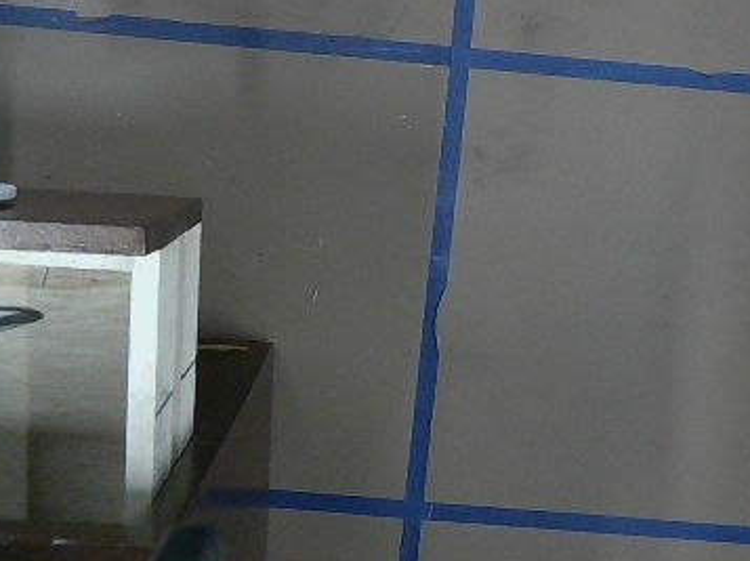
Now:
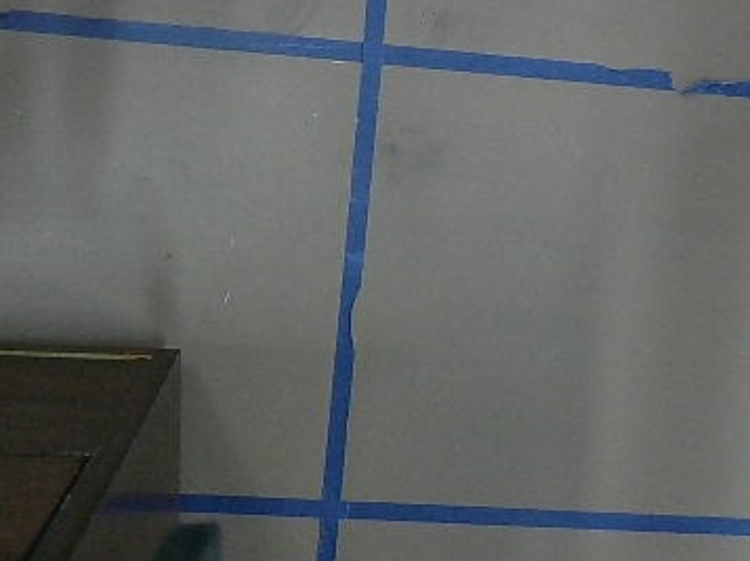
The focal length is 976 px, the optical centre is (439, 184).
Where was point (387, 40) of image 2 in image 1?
[475, 45]
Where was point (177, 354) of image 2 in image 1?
[270, 346]
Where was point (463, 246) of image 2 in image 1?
[548, 250]
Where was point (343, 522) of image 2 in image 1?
[426, 523]
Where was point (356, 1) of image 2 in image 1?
[444, 5]
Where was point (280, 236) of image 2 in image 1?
[367, 237]
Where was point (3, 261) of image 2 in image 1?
hidden
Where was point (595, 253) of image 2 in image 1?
[682, 258]
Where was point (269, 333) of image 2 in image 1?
[355, 333]
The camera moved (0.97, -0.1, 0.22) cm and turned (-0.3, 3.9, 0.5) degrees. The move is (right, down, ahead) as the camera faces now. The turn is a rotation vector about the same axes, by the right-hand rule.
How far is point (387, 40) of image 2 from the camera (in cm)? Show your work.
Match in image 1: (475, 45)
Lens distortion: small
With the camera's turn undone = (475, 45) rotated by (0.3, -3.9, -0.5) degrees = (407, 40)
Disparity in x = 407 - 387 = 20 px
Pixels from centre = 407 - 439 = -32 px
Depth = (focal length * move right - pixels from centre * move ahead) / disparity = (976 * 0.97 - (-32) * 0.22) / 20 = (946.72 - (-7.04)) / 20 = 953.76 / 20 = 47.7 cm
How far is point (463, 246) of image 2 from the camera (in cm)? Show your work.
Match in image 1: (548, 250)
Lens distortion: small
With the camera's turn undone = (548, 250) rotated by (0.3, -3.9, -0.5) degrees = (482, 244)
Disparity in x = 482 - 463 = 19 px
Pixels from centre = 482 - 439 = 43 px
Depth = (focal length * move right - pixels from centre * move ahead) / disparity = (976 * 0.97 - 43 * 0.22) / 19 = (946.72 - 9.46) / 19 = 937.26 / 19 = 49.3 cm
